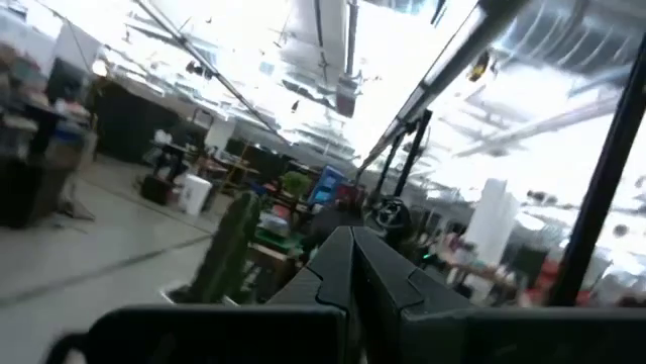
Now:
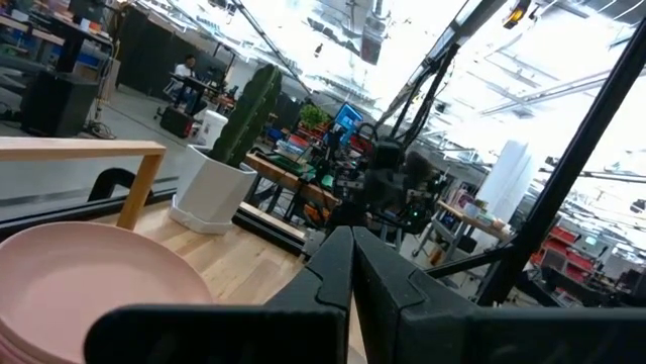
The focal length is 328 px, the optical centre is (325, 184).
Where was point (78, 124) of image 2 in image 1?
[50, 209]
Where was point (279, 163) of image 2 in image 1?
[263, 240]
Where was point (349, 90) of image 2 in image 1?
[328, 140]
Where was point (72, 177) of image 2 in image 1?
[45, 268]
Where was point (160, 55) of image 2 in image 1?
[139, 122]
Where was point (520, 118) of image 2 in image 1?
[495, 157]
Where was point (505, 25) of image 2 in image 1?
[469, 79]
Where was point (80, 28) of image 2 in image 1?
[54, 110]
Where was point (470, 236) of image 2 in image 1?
[465, 282]
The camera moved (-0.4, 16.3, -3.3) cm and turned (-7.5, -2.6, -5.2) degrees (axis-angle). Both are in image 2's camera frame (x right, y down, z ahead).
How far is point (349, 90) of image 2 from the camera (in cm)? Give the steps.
Same point in image 1: (328, 140)
Lens distortion: small
Without the rotation = (328, 140) rotated by (7.5, 2.6, 5.2) degrees = (349, 96)
Shift in y = 96 − 90 = 6 px, too small to triangulate
Depth ≈ 502.9 cm
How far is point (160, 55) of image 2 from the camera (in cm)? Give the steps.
Same point in image 1: (139, 122)
Lens distortion: small
Without the rotation = (139, 122) rotated by (7.5, 2.6, 5.2) degrees = (160, 62)
Shift in y = 62 − 55 = 7 px, too small to triangulate
Depth ≈ 520.2 cm
